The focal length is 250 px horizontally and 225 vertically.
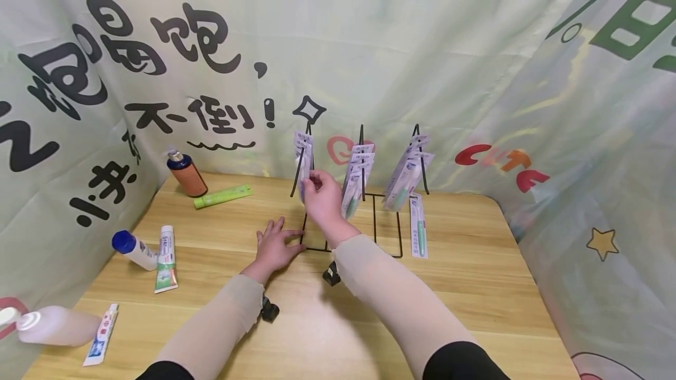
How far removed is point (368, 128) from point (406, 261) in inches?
14.59

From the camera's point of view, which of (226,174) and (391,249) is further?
(226,174)

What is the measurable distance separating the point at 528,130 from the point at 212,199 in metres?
0.792

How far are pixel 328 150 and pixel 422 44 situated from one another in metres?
0.312

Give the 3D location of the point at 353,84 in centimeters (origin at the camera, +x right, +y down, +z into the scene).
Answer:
(3.8, -22.3, 47.2)

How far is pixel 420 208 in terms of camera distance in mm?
708

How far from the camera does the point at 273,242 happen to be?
1.823 ft

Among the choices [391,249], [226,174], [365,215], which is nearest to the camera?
[391,249]

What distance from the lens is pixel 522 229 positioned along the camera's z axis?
0.662m

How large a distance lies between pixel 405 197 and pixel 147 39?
22.70 inches

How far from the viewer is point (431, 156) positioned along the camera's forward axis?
0.440 m

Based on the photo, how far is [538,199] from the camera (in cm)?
62.1

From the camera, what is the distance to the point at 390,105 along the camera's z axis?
1.676ft

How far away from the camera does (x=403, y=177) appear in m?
0.501

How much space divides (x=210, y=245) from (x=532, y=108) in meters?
0.780

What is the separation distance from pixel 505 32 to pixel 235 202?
69.2 centimetres

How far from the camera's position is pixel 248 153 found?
659mm

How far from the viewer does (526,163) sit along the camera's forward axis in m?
0.608

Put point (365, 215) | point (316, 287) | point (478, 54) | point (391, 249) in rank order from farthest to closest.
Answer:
point (365, 215), point (391, 249), point (316, 287), point (478, 54)

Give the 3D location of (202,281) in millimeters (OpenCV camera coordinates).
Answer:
(-290, 224, 546)

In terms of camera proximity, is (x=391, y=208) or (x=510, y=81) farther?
(x=391, y=208)

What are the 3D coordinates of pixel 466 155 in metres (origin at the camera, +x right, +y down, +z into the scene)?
(0.335, -0.096, 0.623)

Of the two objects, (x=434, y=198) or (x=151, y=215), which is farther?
(x=434, y=198)
